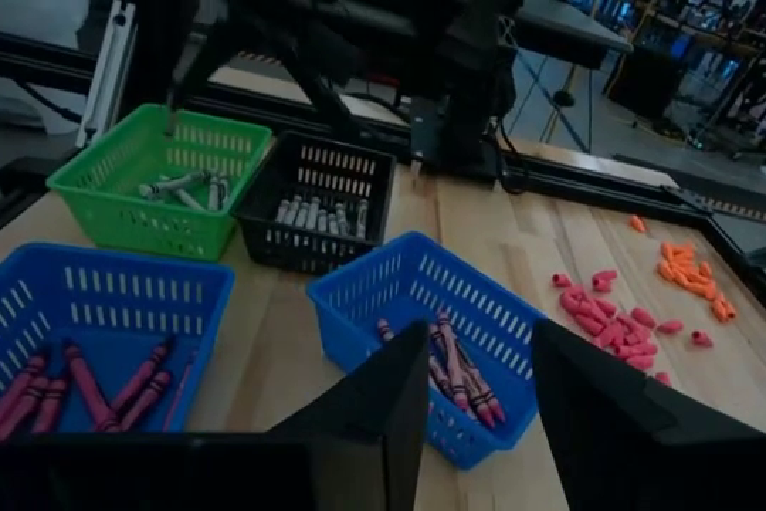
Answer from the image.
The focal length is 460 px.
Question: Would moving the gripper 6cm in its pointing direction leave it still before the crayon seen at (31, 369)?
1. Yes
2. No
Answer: 1. Yes

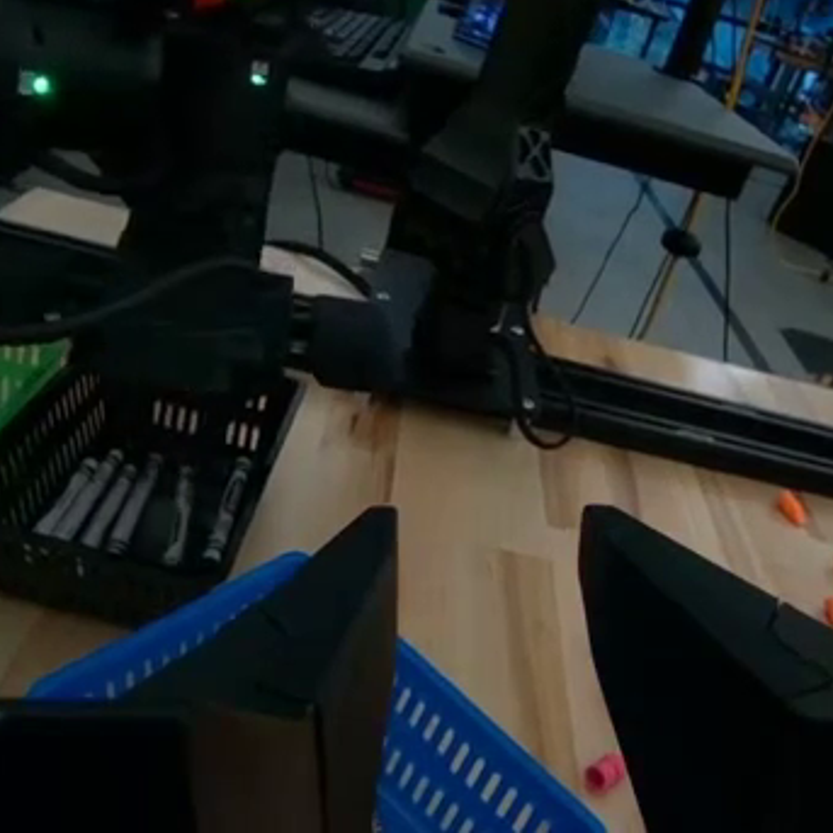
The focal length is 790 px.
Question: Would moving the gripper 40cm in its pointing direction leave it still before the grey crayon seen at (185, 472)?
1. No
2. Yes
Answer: 1. No

